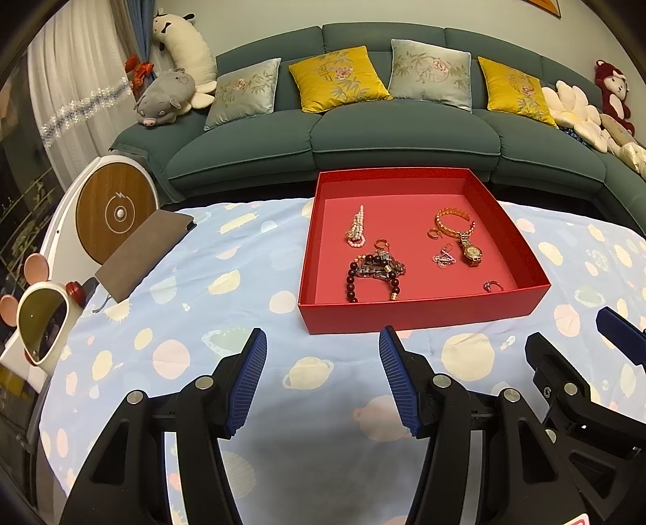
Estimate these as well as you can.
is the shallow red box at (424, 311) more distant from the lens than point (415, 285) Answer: no
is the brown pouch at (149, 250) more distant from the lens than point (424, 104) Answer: no
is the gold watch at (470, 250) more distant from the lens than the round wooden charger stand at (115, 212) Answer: no
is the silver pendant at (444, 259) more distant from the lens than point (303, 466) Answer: yes
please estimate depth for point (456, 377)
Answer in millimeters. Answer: Around 180 mm.
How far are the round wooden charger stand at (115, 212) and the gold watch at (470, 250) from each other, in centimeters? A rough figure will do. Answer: Around 116 cm, point to point.
